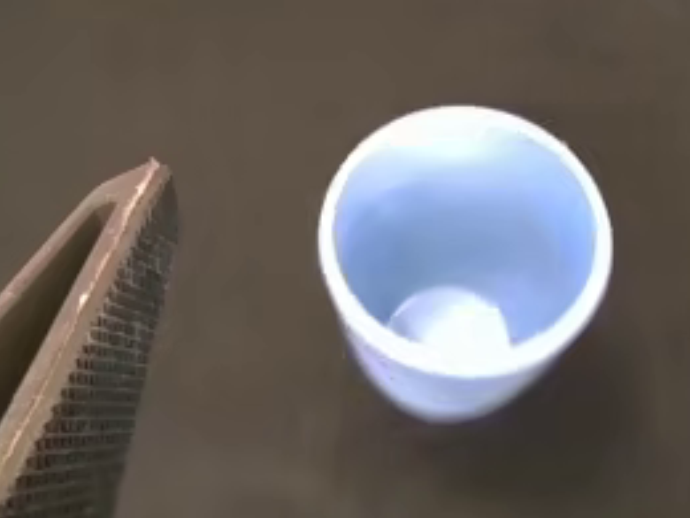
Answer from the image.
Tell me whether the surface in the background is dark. Yes, the surface is a dark brownish grey.
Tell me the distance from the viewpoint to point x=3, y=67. It's 39.0 cm away.
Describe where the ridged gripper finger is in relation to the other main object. The gripper finger is to the left of the cup.
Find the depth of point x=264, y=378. About 32.2 cm.
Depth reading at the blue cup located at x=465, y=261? Somewhere near 30.6 cm.
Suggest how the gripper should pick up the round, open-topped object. Grip it gently by the rim.
